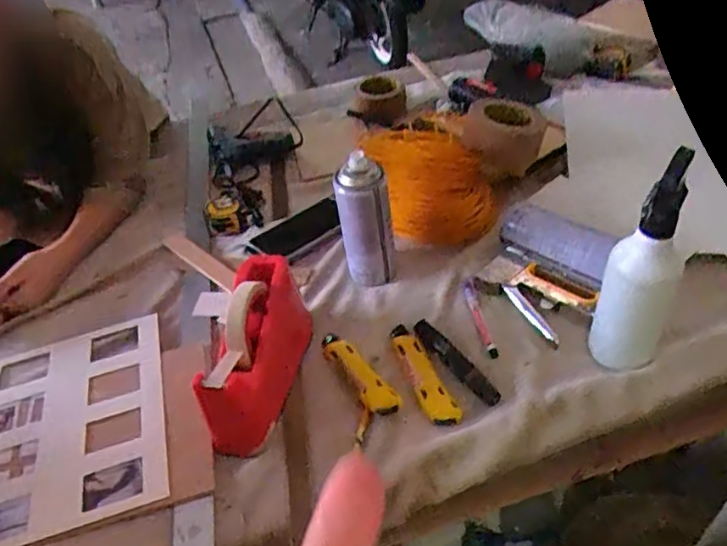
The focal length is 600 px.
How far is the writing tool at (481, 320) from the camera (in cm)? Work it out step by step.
Opposite edges: (466, 281), (493, 358)
True size across the line of sight ≈ 10.0 cm
Size in pixels = sqrt((493 - 466)^2 + (358 - 281)^2) = 82 px
Depth = focal length * true size / size in pixels = 600 * 10.0 / 82 = 73.2 cm
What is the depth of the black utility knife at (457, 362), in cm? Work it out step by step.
Opposite edges: (416, 323), (498, 402)
True size across the line of sight ≈ 12.8 cm
Size in pixels = sqrt((498 - 416)^2 + (402 - 323)^2) = 114 px
Depth = focal length * true size / size in pixels = 600 * 12.8 / 114 = 67.4 cm
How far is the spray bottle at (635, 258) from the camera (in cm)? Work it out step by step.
Opposite edges: (682, 145), (613, 369)
True size across the line of sight ≈ 23.5 cm
Size in pixels = sqrt((682 - 613)^2 + (369 - 145)^2) = 234 px
Depth = focal length * true size / size in pixels = 600 * 23.5 / 234 = 60.3 cm
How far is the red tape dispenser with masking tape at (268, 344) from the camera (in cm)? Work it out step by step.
Opposite edges: (289, 266), (215, 451)
True size across the line of sight ≈ 21.8 cm
Size in pixels = sqrt((289 - 215)^2 + (451 - 266)^2) = 199 px
Depth = focal length * true size / size in pixels = 600 * 21.8 / 199 = 65.7 cm
